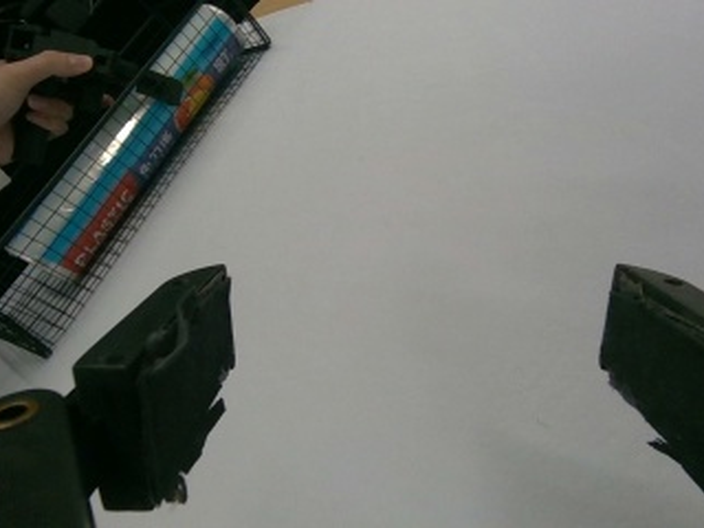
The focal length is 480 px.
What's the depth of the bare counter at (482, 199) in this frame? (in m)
0.242
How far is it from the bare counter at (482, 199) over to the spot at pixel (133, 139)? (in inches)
13.4
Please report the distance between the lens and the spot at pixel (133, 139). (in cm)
44.2
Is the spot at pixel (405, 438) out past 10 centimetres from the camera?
yes
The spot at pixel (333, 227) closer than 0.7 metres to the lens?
yes
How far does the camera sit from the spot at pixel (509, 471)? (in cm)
16.9
